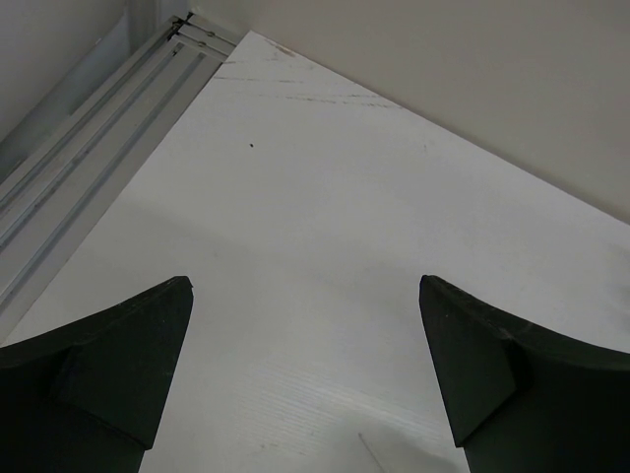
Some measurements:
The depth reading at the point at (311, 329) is 35 centimeters.
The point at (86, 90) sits 48 centimeters from the camera.
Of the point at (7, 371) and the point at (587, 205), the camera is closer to the point at (7, 371).
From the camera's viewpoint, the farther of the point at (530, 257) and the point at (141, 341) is the point at (530, 257).
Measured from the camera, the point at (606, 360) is 7 centimeters away.
